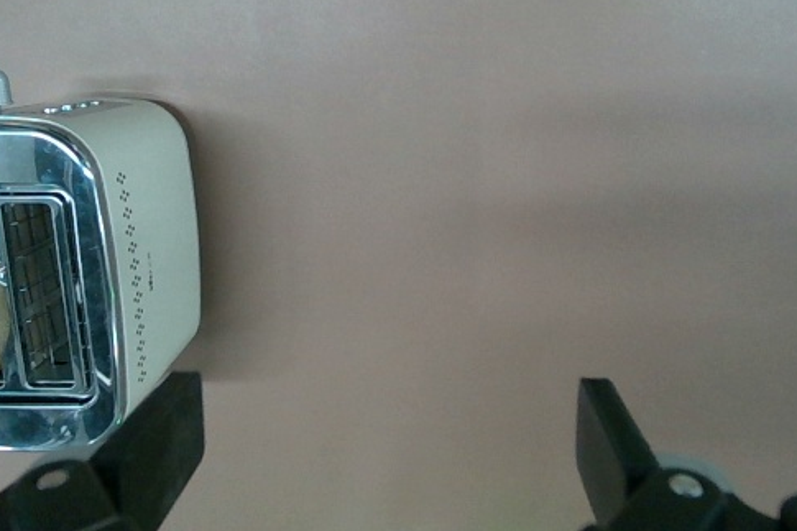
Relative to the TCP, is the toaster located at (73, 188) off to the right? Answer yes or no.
No.
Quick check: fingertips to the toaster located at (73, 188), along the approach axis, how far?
About 0.268 metres.
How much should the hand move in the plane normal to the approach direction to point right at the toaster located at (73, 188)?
Left by 0.233 metres; up by 0.027 metres.
